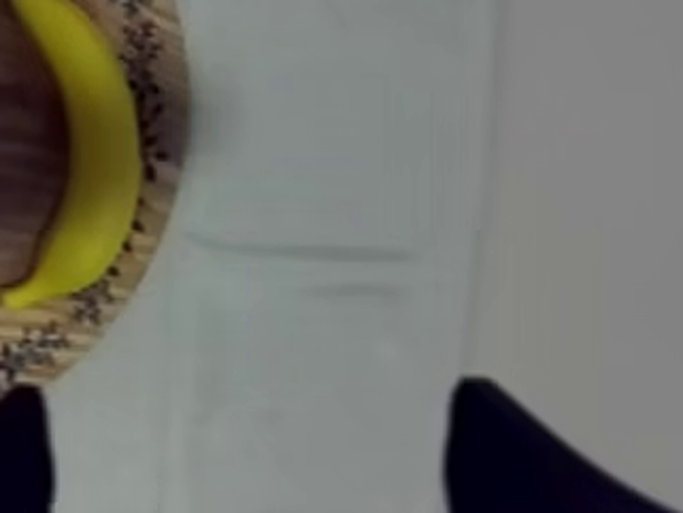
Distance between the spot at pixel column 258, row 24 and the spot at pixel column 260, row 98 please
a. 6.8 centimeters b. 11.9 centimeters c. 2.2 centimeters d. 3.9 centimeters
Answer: d
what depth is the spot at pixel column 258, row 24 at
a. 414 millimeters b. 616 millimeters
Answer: a
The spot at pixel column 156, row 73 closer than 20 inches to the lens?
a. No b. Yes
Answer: b
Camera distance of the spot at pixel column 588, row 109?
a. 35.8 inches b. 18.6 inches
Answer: b
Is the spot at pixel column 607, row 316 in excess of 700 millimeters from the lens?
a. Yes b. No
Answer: b
